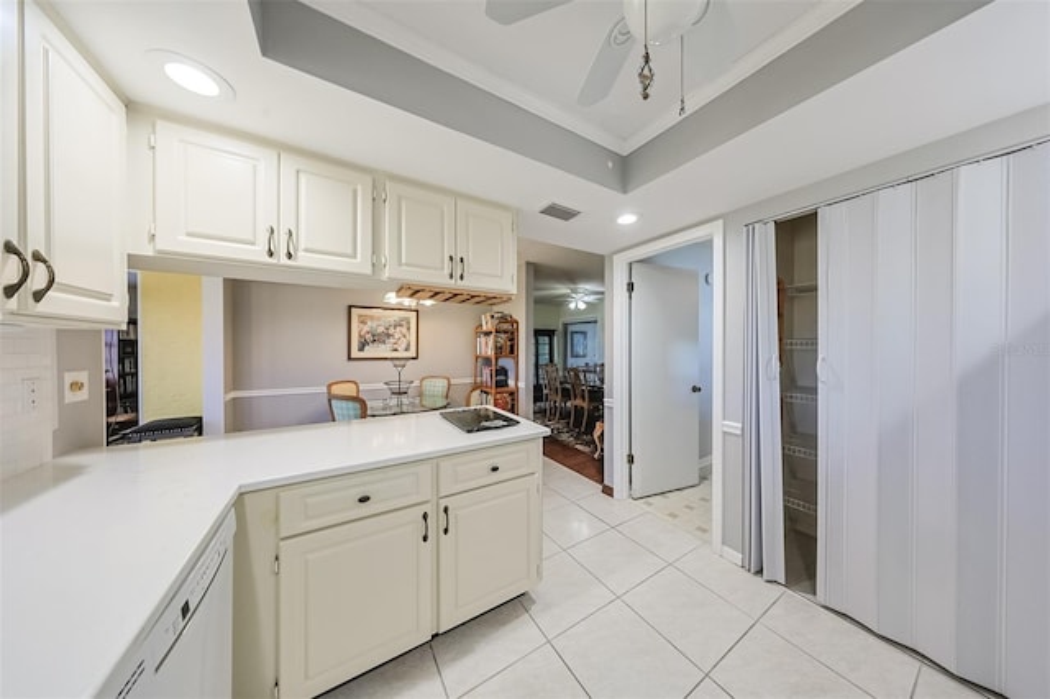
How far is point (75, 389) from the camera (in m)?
1.30
